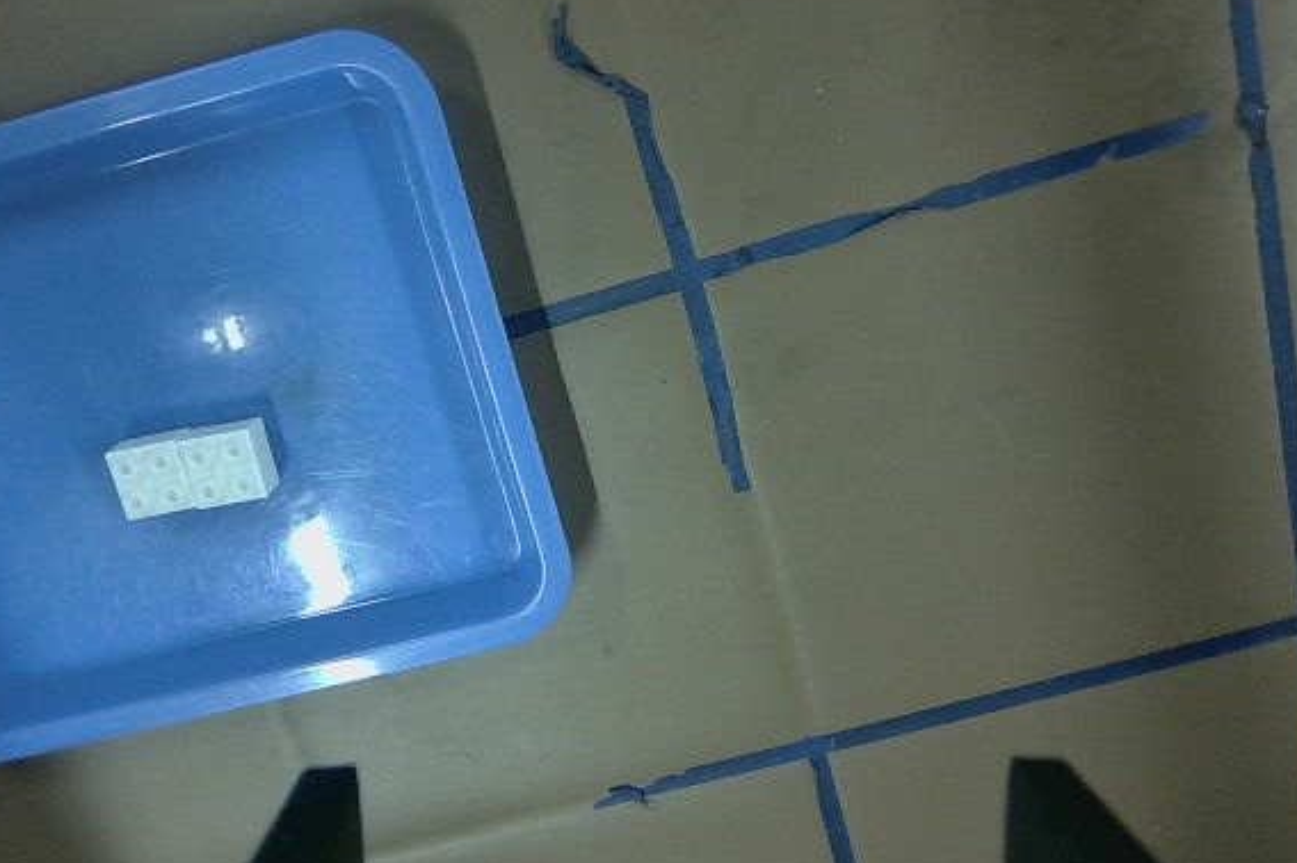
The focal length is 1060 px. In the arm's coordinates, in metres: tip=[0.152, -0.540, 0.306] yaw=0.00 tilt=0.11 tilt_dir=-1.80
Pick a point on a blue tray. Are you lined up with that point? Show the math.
Blue tray: pixel (231, 240)
Going straight down, the gripper lands at: (644, 379)
Gap right in the image ≈ -0.175 m
Gap up in the image ≈ 0.064 m
Image right, in the arm's axes = (cos(yaw), sin(yaw)) = (cos(0.00), sin(0.00)) = (1.000, 0.000)
Image up, in the arm's axes = (-sin(yaw), cos(yaw)) = (0.000, 1.000)
Move = gap right · image right + gap up · image up = -0.175 · (1.000, 0.000) + 0.064 · (0.000, 1.000) = (-0.175, 0.064) m
New position = tip + move = (0.152, -0.540) + (-0.175, 0.064) = (-0.023, -0.476) m
Distance to move = √((-0.175)² + 0.064²) = 0.186 m
Lined up (within 0.02 m)? 0.186 ≥ 0.02, so no
